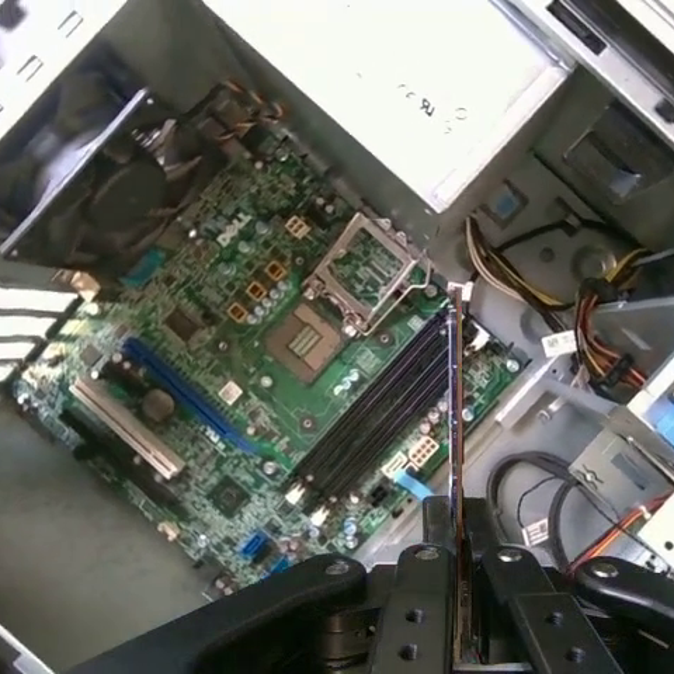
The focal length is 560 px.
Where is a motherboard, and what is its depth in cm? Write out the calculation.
Position in the image: (253, 389)
Endpoints: (141, 512), (408, 243)
Size in pixels = sqrt((408 - 141)^2 + (512 - 243)^2) = 379 px
True size ≈ 24.9 cm
Depth = focal length * true size / size in pixels = 560 * 24.9 / 379 = 36.8 cm
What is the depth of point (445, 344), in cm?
35.6
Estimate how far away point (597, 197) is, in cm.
35.1
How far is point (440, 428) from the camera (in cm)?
36.1
